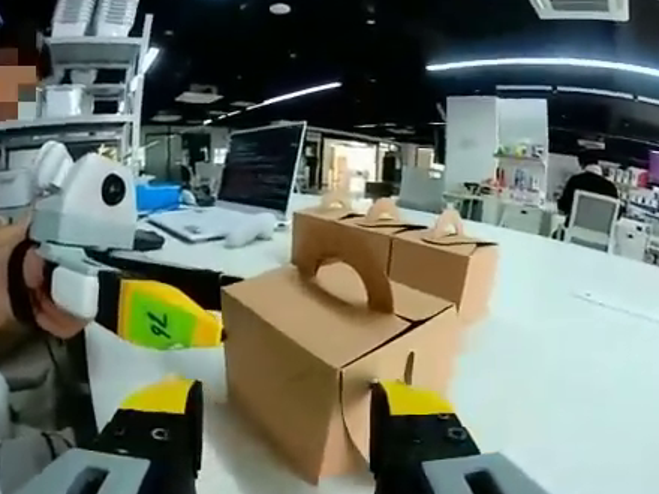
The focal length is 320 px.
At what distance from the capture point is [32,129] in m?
1.22

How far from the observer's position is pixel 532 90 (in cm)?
371.0

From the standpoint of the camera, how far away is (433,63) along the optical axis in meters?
3.75

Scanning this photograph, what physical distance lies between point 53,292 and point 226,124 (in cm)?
607.3

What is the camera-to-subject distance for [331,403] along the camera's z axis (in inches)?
4.55

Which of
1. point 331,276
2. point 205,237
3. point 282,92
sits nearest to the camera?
point 331,276

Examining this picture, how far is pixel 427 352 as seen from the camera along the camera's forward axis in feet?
0.48

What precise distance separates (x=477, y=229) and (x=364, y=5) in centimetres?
294.3

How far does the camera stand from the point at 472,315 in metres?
0.32

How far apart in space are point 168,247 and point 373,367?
20.62 inches

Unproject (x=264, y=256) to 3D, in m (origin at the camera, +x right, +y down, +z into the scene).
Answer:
(-0.109, 0.017, 0.524)

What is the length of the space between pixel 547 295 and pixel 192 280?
0.48 metres

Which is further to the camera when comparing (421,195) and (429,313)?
(421,195)

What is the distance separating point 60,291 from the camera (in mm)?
111

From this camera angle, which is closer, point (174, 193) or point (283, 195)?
point (283, 195)

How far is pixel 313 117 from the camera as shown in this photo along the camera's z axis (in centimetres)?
531.5

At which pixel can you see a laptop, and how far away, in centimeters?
(255, 168), 82.7 centimeters

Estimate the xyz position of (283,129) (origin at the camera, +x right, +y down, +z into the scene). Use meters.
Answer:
(-0.112, -0.302, 0.764)
